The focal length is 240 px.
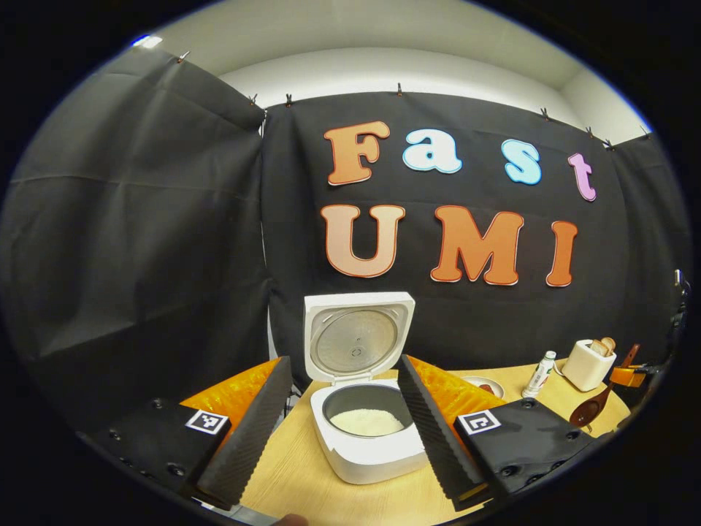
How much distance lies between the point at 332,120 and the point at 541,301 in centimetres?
129.5

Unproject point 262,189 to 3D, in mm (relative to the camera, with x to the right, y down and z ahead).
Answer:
(-406, -389, 980)

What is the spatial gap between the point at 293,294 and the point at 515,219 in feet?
3.351

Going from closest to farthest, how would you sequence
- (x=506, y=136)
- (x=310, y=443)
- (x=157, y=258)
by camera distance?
(x=310, y=443) < (x=157, y=258) < (x=506, y=136)

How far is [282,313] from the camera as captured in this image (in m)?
1.049

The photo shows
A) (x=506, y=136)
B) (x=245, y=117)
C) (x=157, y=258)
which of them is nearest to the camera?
(x=157, y=258)

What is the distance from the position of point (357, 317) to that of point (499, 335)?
0.741 meters

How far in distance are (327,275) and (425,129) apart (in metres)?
0.839

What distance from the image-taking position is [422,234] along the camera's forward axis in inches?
33.35

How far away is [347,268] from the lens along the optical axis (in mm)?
936

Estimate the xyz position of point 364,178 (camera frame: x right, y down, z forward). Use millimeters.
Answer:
(56, -386, 886)

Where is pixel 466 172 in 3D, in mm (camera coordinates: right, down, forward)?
(462, -412, 784)

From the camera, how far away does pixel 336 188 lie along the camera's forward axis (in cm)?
91.8

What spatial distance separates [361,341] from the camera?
18.98 inches

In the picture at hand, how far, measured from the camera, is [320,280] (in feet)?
3.299

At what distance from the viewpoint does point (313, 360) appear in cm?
46.7

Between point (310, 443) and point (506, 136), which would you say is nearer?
point (310, 443)

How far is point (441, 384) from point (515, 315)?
3.102 ft

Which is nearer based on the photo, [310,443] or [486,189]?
[310,443]

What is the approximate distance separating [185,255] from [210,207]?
0.714 feet

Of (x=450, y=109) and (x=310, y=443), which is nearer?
(x=310, y=443)

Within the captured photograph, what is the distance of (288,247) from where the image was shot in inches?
39.24

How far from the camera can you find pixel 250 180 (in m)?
0.902
